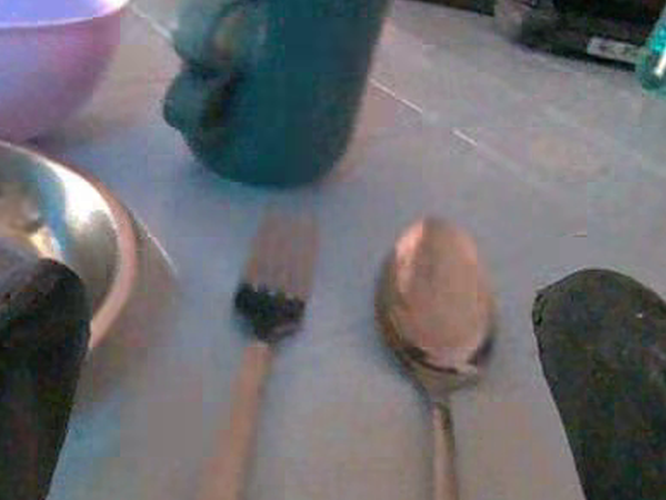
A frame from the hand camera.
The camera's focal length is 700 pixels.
**is the fork near (230, 439) further away than 200 mm from cam**
Nope

**whats closer to the camera the spot at (179, 21) or the spot at (623, 464)**
The spot at (623, 464)

**Please report the distance between the lens and the spot at (102, 45). [mm]**
243 mm

**how far away is the spot at (399, 115) from the camera in this shot
[mm]**
393 mm

**Is the spot at (308, 449) more distant from the camera than 300 mm?**
Nope

